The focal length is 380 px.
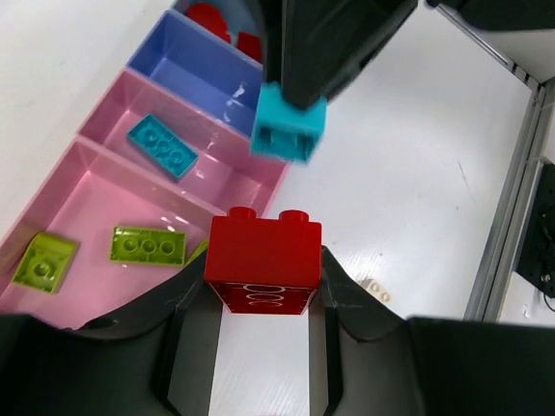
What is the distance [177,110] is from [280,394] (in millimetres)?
288

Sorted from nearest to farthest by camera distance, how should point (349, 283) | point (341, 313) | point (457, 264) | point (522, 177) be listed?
1. point (341, 313)
2. point (349, 283)
3. point (457, 264)
4. point (522, 177)

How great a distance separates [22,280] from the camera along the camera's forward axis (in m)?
0.298

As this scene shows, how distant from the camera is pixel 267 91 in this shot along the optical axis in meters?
0.172

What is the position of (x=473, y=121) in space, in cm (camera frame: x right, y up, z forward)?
(28.7, 12.7, 55.5)

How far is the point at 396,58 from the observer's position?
53.1 centimetres

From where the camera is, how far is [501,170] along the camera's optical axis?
0.550 meters

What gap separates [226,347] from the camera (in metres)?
0.361

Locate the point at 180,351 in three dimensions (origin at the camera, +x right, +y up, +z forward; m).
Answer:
(-0.021, -0.031, 0.081)

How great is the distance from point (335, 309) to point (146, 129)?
12.75 inches

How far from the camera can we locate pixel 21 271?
11.76 inches

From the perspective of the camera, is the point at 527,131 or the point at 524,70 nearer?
the point at 527,131

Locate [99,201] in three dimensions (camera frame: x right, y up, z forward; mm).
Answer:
(-166, 6, 352)

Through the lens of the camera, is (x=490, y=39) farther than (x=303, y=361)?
Yes

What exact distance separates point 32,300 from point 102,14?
0.296 meters

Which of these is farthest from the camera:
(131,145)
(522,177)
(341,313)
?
(522,177)

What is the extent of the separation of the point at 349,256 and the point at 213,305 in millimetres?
329

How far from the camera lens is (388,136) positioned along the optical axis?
49.2 cm

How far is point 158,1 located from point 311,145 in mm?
349

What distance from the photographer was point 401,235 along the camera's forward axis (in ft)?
1.517

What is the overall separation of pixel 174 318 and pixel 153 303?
0.035 ft

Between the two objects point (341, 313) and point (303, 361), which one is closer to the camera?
point (341, 313)

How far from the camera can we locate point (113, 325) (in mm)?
70
